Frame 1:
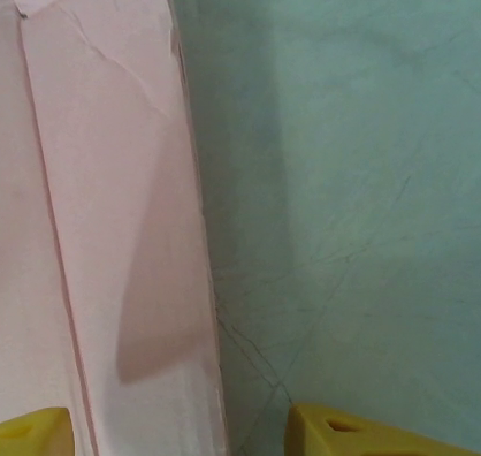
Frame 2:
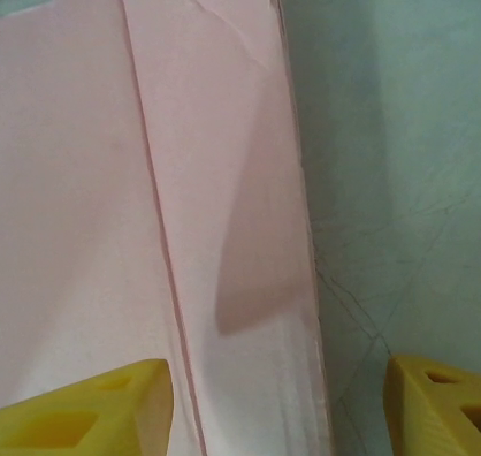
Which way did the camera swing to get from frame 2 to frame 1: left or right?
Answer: right
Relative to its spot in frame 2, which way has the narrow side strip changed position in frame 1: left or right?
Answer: left
